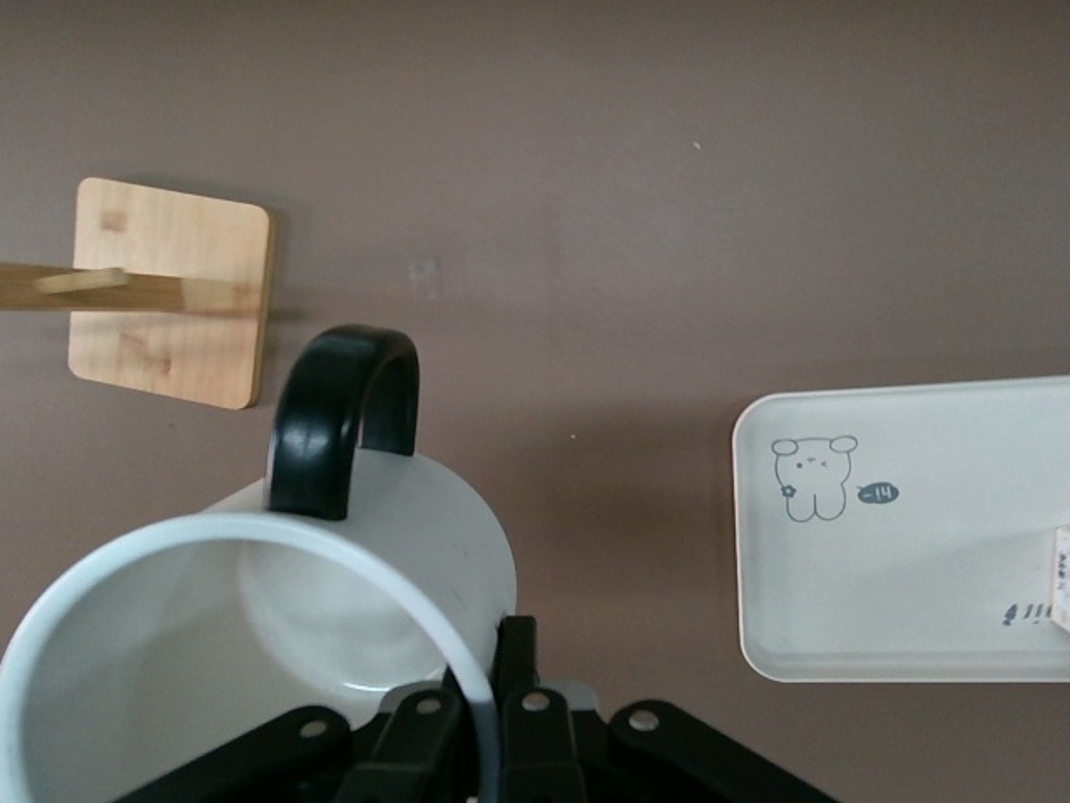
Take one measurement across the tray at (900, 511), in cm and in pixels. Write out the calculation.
Physical size ≈ 21.9 cm
Opposite edges: (901, 388), (901, 680)
Apparent size = 680 − 388 = 292 px
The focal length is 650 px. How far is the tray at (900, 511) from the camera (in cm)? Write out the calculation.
Depth = focal length × physical size / apparent size = 650 × 21.9 / 292 = 48.7 cm
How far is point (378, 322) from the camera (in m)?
0.50
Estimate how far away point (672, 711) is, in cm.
11.3
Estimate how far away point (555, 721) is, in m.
0.11
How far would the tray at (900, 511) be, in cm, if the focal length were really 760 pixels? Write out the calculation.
Depth = focal length × physical size / apparent size = 760 × 21.9 / 292 = 57.0 cm
